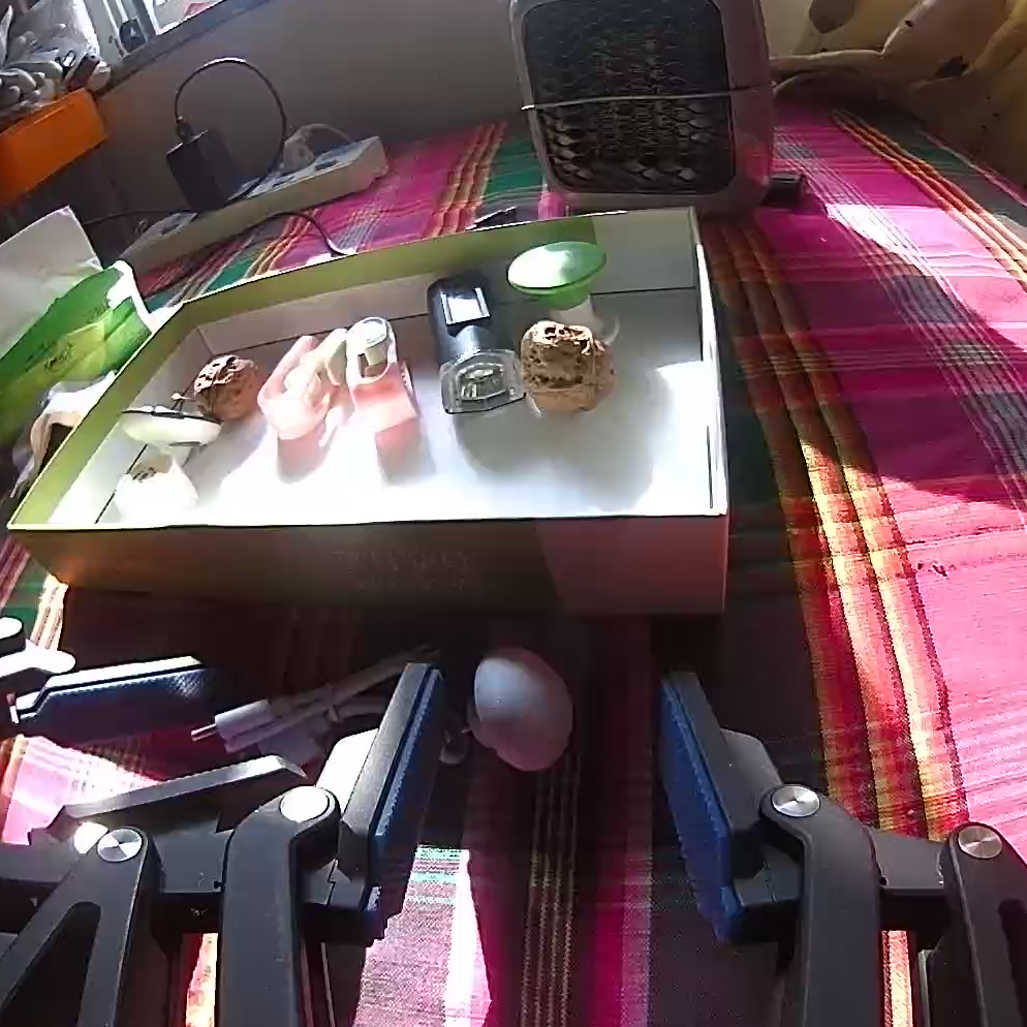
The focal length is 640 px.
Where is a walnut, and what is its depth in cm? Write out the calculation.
Position in the image: (566, 362)
Edge pixels: (523, 370), (612, 359)
Span in pixels = √((612 - 523)² + (370 - 359)²) = 90 px
Actual span ≈ 2.6 cm
Distance from the camera = focal length × actual span / span in pixels = 640 × 2.6 / 90 = 18.5 cm
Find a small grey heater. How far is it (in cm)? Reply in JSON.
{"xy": [641, 50], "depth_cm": 21.2}
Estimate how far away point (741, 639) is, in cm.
13.7
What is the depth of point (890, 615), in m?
0.131
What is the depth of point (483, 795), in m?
0.127
